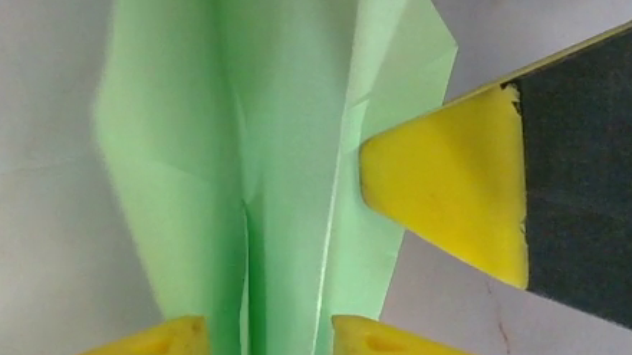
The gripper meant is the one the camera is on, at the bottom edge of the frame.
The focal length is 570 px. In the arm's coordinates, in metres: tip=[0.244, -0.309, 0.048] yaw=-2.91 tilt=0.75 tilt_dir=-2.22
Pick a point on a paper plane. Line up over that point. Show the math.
Paper plane: pixel (259, 78)
Spot straight below the gripper: (192, 307)
Error right in the image ≈ 0.015 m
Error up in the image ≈ 0.047 m
Image right, in the arm's axes = (cos(yaw), sin(yaw)) = (cos(-2.91), sin(-2.91)) = (-0.973, -0.230)
Image up, in the arm's axes = (-sin(yaw), cos(yaw)) = (0.230, -0.973)
Move = error right × image right + error up × image up = 0.015 × (-0.973, -0.230) + 0.047 × (0.230, -0.973) = (-0.004, -0.049) m
New position = tip + move = (0.244, -0.309) + (-0.004, -0.049) = (0.240, -0.358) m
Distance to move = √((-0.004)² + (-0.049)²) = 0.049 m
Lined up to begin with (within 0.02 m)? 0.049 ≥ 0.02, so no
